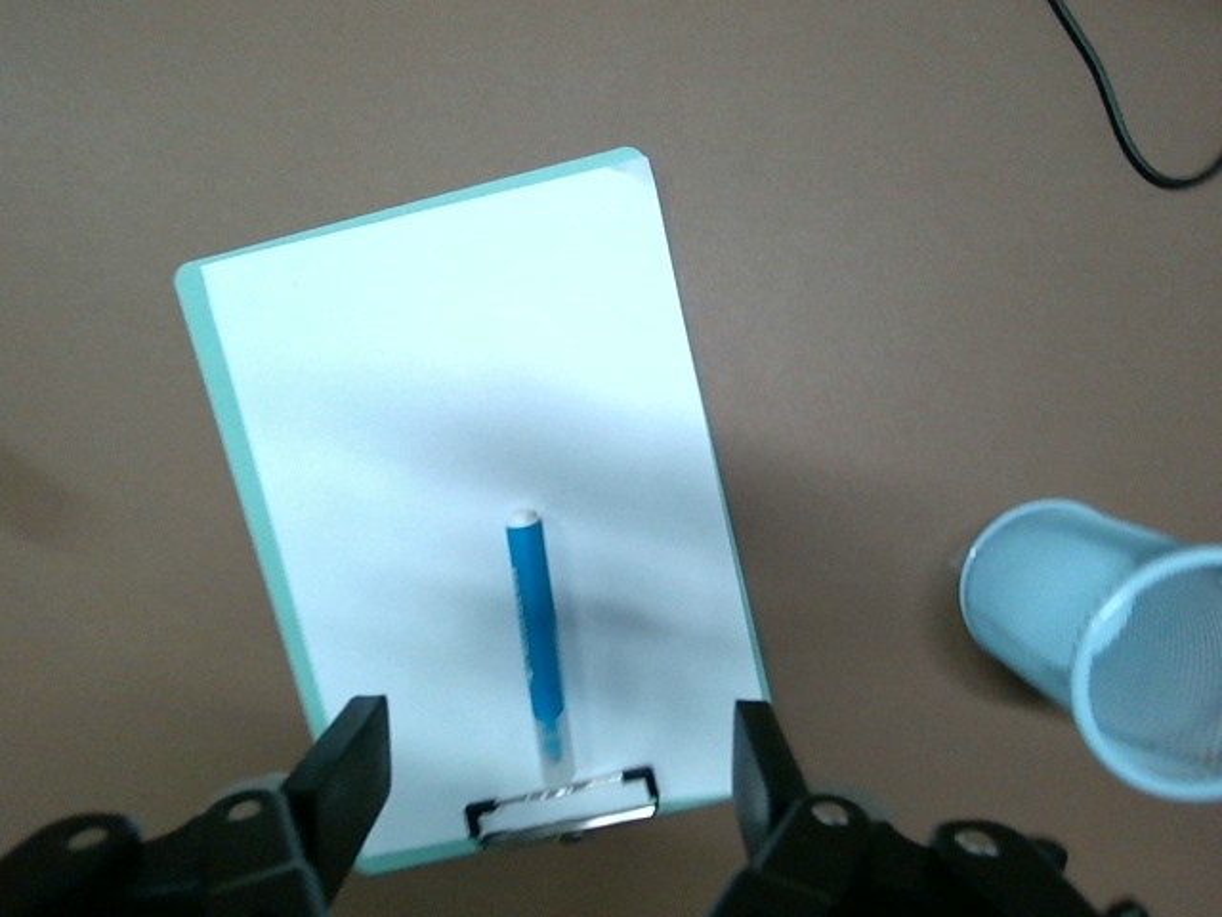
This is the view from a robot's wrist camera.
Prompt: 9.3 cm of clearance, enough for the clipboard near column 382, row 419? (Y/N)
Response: N.

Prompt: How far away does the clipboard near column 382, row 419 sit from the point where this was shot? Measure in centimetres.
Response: 34.3

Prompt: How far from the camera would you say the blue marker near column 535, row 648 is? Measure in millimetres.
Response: 342

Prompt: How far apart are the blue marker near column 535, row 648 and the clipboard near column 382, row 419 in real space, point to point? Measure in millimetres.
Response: 128

